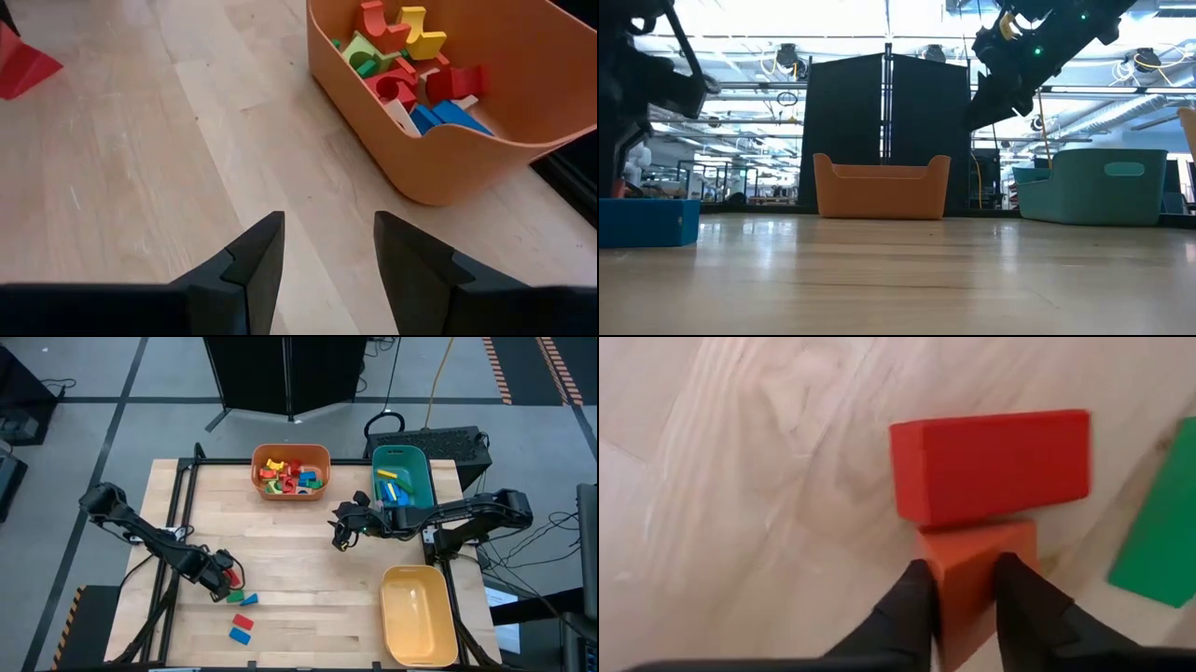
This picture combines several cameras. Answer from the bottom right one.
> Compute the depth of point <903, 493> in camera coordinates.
10.4 cm.
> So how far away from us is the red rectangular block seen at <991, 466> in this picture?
It's about 9.6 cm away.
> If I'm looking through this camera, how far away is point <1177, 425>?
Looks like 11.0 cm.
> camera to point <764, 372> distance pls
The camera is 11.6 cm from point <764, 372>.
